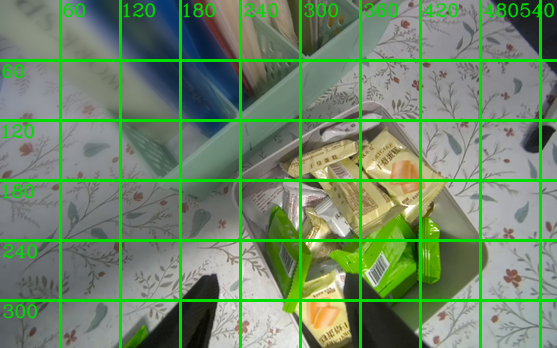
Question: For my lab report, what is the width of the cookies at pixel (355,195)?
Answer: Approx. 40 millimeters.

